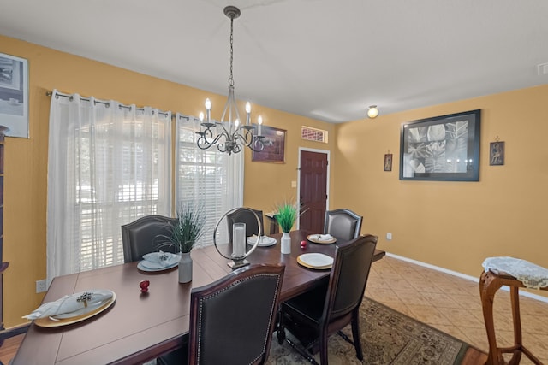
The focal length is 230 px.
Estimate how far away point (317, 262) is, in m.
1.734
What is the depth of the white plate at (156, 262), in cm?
155.2
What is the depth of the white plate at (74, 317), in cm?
99.0
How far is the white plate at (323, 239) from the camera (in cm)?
232.4
